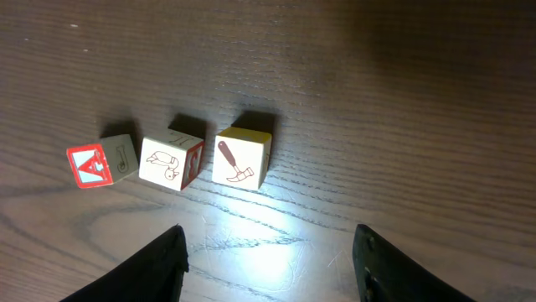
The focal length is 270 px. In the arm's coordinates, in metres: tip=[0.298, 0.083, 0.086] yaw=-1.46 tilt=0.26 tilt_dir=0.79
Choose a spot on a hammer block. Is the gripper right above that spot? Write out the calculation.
Hammer block: pixel (243, 159)
Where the gripper would land: (289, 169)
Gap right in the image ~ -0.026 m
Gap up in the image ~ 0.014 m
Image right, in the arm's axes = (cos(yaw), sin(yaw)) = (cos(-1.46), sin(-1.46)) = (0.111, -0.994)
Image up, in the arm's axes = (-sin(yaw), cos(yaw)) = (0.994, 0.111)
Move = gap right * image right + gap up * image up = -0.026 * (0.111, -0.994) + 0.014 * (0.994, 0.111) = (0.011, 0.027) m
Goal = tip + move = (0.298, 0.083) + (0.011, 0.027) = (0.309, 0.110) m
Length of the move = sqrt(0.011**2 + 0.027**2) = 0.029 m
Lined up (within 0.02 m)? 0.029 >= 0.02, so no
